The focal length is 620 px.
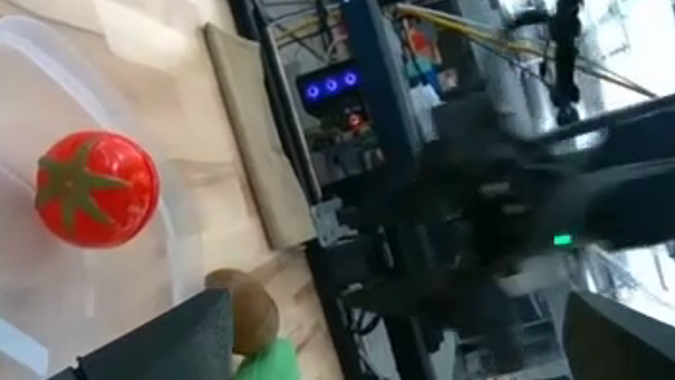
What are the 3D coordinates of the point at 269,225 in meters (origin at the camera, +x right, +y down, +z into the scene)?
(-0.065, 0.034, 0.590)

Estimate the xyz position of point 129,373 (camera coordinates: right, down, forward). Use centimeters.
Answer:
(-2.4, 2.1, 7.1)

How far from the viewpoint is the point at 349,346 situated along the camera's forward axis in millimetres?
673

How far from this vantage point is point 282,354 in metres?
0.420

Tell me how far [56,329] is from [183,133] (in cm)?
24.1

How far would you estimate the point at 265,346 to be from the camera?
414mm

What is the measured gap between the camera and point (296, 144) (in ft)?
2.364

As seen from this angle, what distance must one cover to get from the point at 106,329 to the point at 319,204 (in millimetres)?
417

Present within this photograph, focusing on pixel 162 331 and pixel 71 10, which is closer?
pixel 162 331

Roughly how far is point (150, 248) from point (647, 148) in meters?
0.281

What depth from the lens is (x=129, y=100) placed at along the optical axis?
423mm

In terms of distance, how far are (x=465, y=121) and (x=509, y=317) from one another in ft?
0.358

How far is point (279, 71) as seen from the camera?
2.473 ft

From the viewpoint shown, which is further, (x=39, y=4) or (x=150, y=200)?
(x=39, y=4)

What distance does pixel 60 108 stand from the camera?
0.341 meters

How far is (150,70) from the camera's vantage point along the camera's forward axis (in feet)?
1.555

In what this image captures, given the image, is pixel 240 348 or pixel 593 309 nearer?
pixel 593 309

